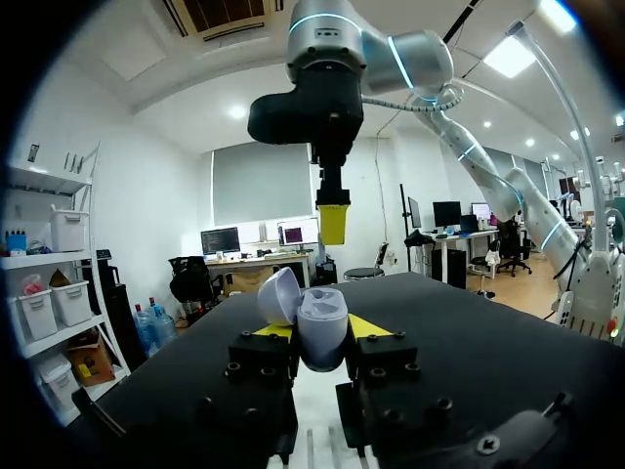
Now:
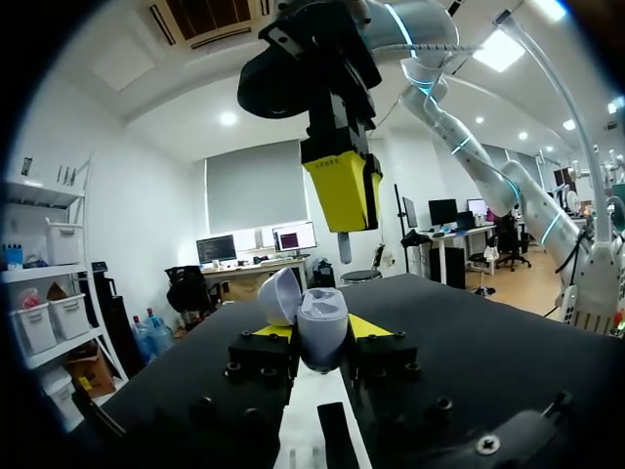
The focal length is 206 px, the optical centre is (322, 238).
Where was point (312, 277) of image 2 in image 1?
[315, 272]
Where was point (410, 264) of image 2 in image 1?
[412, 264]
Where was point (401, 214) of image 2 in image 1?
[406, 214]
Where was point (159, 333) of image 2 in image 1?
[161, 322]
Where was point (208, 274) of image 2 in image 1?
[211, 265]
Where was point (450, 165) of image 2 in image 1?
[456, 167]
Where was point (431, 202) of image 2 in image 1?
[435, 204]
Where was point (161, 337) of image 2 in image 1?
[162, 326]
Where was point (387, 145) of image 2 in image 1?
[394, 144]
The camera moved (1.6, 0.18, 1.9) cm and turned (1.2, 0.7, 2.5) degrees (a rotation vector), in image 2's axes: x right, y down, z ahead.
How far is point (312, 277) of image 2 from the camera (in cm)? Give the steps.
In image 1: (315, 272)
Lens distortion: small
With the camera's turn undone = (315, 272) rotated by (-1.2, -0.7, -2.5) degrees = (314, 277)
Disparity in x = 314 - 312 = 2 px, too small to triangulate
Depth by eye ~ 266.7 cm
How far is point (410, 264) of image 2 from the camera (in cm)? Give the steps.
In image 1: (412, 264)
Lens distortion: too large to triangulate
Depth by eye ~ 278.6 cm
